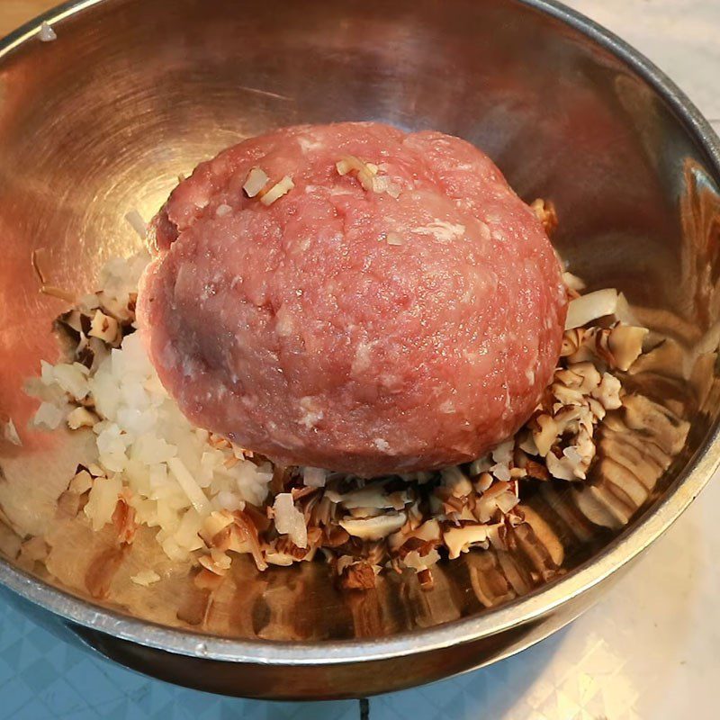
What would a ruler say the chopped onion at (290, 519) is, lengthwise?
About 1.5 centimeters.

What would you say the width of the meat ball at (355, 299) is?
About 10.3 centimeters.

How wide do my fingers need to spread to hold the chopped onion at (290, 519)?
About 0.8 centimeters.

